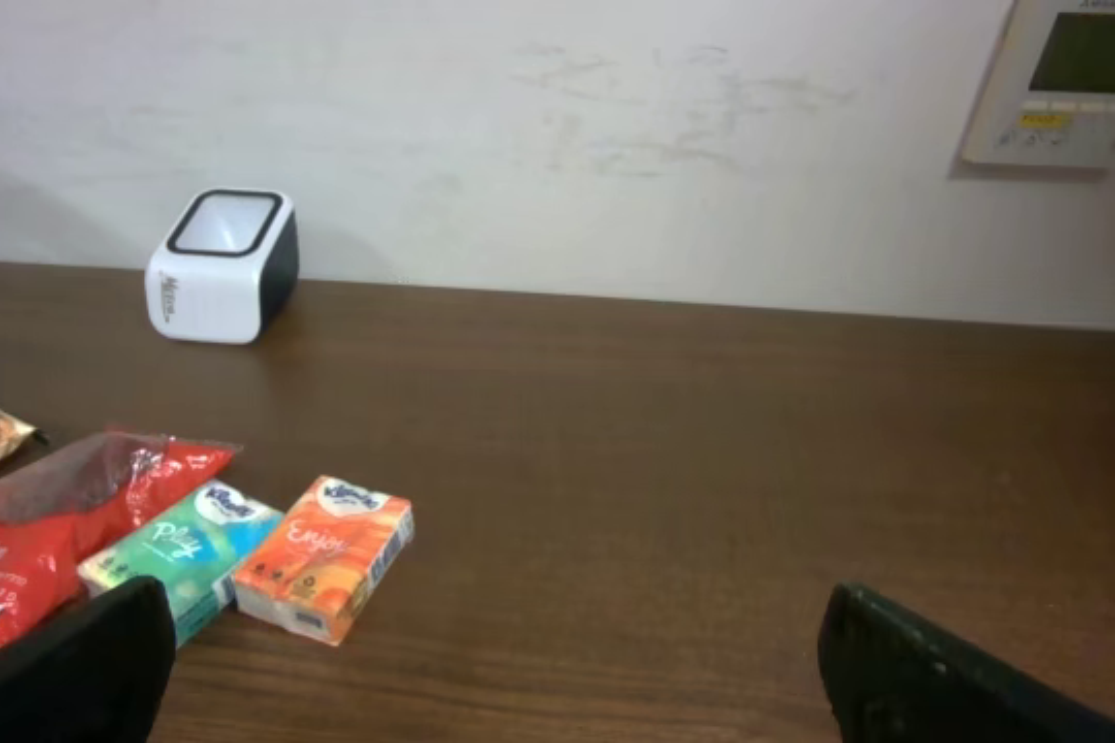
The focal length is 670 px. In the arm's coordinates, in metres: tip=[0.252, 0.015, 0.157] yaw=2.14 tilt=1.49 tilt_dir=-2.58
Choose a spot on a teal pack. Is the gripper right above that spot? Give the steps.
Teal pack: pixel (190, 547)
Spot straight below the gripper: below the image
Offset right in the image: about -0.129 m
Offset up in the image: about 0.149 m
Image right, in the arm's axes = (cos(yaw), sin(yaw)) = (cos(2.14), sin(2.14)) = (-0.539, 0.842)
Image up, in the arm's axes = (-sin(yaw), cos(yaw)) = (-0.842, -0.539)
Move = offset right * image right + offset up * image up = -0.129 * (-0.539, 0.842) + 0.149 * (-0.842, -0.539) = (-0.056, -0.189) m
Target = tip + move = (0.252, 0.015) + (-0.056, -0.189) = (0.196, -0.174) m
Distance to move = sqrt((-0.056)^2 + (-0.189)^2) = 0.197 m
Lined up (within 0.02 m)? 0.197 >= 0.02, so no
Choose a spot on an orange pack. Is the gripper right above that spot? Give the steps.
Orange pack: pixel (308, 576)
Spot straight below the gripper: below the image
Offset right in the image: about -0.074 m
Offset up in the image: about 0.138 m
Image right, in the arm's axes = (cos(yaw), sin(yaw)) = (cos(2.14), sin(2.14)) = (-0.539, 0.842)
Image up, in the arm's axes = (-sin(yaw), cos(yaw)) = (-0.842, -0.539)
Move = offset right * image right + offset up * image up = -0.074 * (-0.539, 0.842) + 0.138 * (-0.842, -0.539) = (-0.076, -0.137) m
Target = tip + move = (0.252, 0.015) + (-0.076, -0.137) = (0.176, -0.122) m
Distance to move = sqrt((-0.076)^2 + (-0.137)^2) = 0.157 m
Lined up (within 0.02 m)? 0.157 >= 0.02, so no
